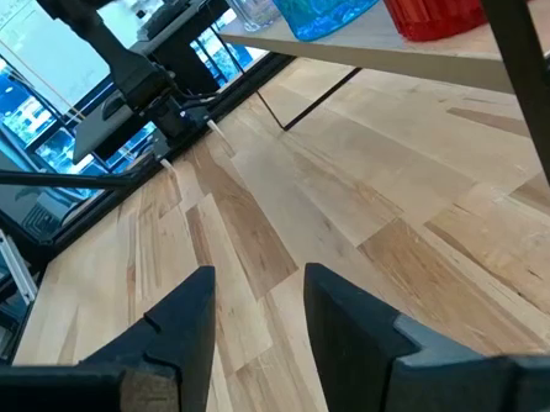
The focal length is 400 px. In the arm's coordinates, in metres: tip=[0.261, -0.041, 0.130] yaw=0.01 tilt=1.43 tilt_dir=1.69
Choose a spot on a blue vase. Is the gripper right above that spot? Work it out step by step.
Blue vase: pixel (320, 10)
Where the gripper would land: below the image
Gap right in the image ~ 0.064 m
Gap up in the image ~ 0.142 m
Image right, in the arm's axes = (cos(yaw), sin(yaw)) = (cos(0.01), sin(0.01)) = (1.000, 0.010)
Image up, in the arm's axes = (-sin(yaw), cos(yaw)) = (-0.010, 1.000)
Move = gap right * image right + gap up * image up = 0.064 * (1.000, 0.010) + 0.142 * (-0.010, 1.000) = (0.063, 0.143) m
Target = tip + move = (0.261, -0.041) + (0.063, 0.143) = (0.324, 0.102) m
Length of the move = sqrt(0.063**2 + 0.143**2) = 0.156 m
Lined up (within 0.02 m)? 0.156 >= 0.02, so no
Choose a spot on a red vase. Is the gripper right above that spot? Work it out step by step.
Red vase: pixel (434, 14)
Where the gripper would land: below the image
Gap right in the image ~ 0.084 m
Gap up in the image ~ 0.061 m
Image right, in the arm's axes = (cos(yaw), sin(yaw)) = (cos(0.01), sin(0.01)) = (1.000, 0.010)
Image up, in the arm's axes = (-sin(yaw), cos(yaw)) = (-0.010, 1.000)
Move = gap right * image right + gap up * image up = 0.084 * (1.000, 0.010) + 0.061 * (-0.010, 1.000) = (0.083, 0.062) m
Target = tip + move = (0.261, -0.041) + (0.083, 0.062) = (0.344, 0.021) m
Length of the move = sqrt(0.083**2 + 0.062**2) = 0.104 m
Lined up (within 0.02 m)? 0.104 >= 0.02, so no
